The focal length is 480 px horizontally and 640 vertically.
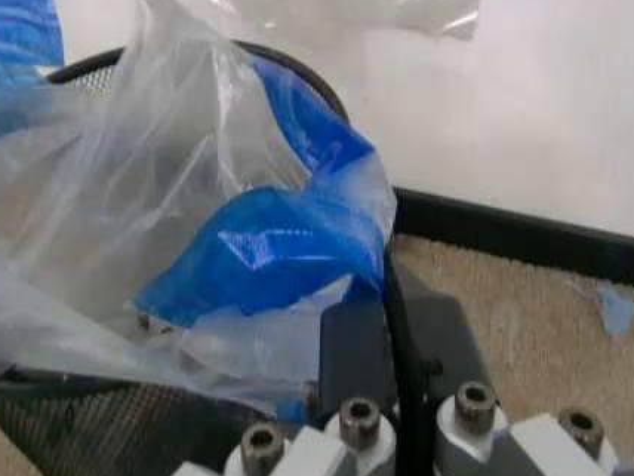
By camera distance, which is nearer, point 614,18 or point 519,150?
point 614,18

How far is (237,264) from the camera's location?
130 millimetres

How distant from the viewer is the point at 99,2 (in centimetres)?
63.5

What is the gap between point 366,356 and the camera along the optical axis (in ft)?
0.32

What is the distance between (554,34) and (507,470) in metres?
0.48

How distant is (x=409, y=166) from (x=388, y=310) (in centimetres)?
48.9

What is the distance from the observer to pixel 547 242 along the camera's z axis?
0.56m

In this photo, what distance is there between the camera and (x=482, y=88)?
20.26 inches

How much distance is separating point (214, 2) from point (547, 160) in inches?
15.59

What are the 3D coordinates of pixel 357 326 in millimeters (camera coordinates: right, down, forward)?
(9, 15, 105)

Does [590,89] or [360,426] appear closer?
[360,426]

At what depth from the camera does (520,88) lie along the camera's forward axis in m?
0.50

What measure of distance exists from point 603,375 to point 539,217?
0.15 meters

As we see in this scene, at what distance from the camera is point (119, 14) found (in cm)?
63.4

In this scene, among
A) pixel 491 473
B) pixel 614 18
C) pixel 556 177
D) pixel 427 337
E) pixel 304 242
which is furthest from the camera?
pixel 556 177

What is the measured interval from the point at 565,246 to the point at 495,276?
83mm

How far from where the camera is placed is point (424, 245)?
613mm

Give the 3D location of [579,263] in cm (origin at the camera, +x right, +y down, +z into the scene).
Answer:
(31.2, 2.3, 55.6)

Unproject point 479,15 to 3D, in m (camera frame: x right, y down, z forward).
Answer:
(0.162, -0.165, 0.483)

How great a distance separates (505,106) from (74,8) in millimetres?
554

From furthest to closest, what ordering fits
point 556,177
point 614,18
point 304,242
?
point 556,177 → point 614,18 → point 304,242

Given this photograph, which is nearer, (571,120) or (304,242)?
(304,242)

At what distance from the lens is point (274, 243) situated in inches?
4.96
